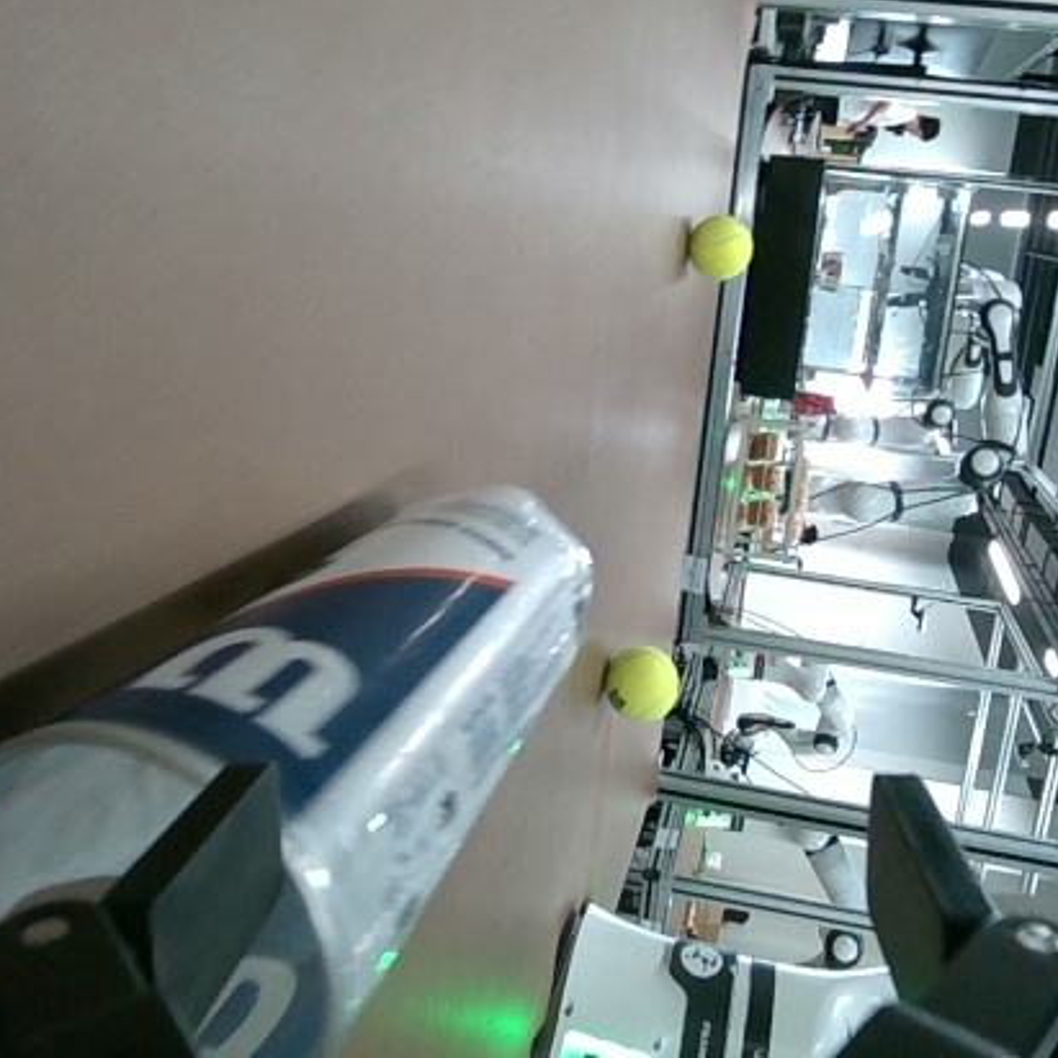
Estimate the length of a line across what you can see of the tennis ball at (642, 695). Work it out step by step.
Actual span ≈ 6.6 cm
Opposite edges: (642, 647), (642, 722)
Span in the image = 722 − 647 = 75 px
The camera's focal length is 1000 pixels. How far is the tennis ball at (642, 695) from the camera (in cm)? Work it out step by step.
Distance = focal length × actual span ÷ span in the image = 1000 × 6.6 ÷ 75 = 88.0 cm
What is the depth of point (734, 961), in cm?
86.1
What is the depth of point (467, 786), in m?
0.219
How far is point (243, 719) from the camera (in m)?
0.171
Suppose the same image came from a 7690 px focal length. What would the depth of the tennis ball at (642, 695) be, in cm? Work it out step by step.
Distance = focal length × actual span ÷ span in the image = 7690 × 6.6 ÷ 75 = 676.7 cm
